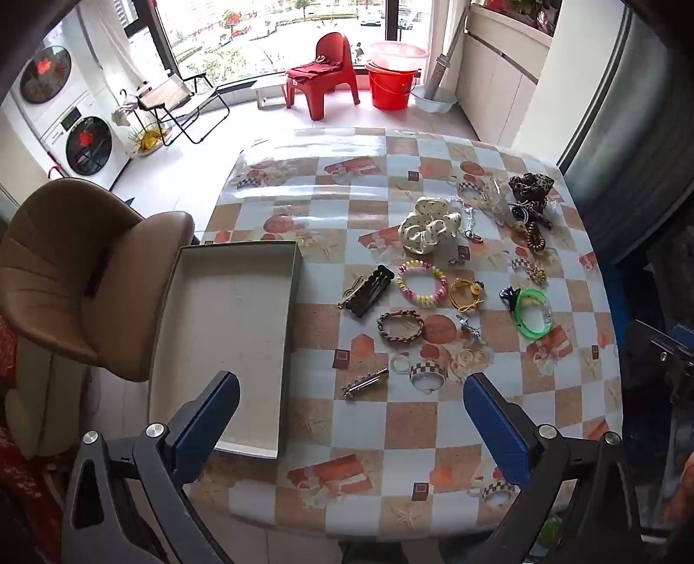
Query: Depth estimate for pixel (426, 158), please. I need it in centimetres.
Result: About 46.7 centimetres.
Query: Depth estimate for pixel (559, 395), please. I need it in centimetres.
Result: About 29.3 centimetres.
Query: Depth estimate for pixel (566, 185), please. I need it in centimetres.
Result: About 45.6 centimetres.
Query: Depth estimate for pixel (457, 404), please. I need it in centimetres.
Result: About 30.5 centimetres.
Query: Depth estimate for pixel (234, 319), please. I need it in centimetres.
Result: About 35.8 centimetres.
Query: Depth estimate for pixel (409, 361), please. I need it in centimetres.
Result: About 33.1 centimetres.
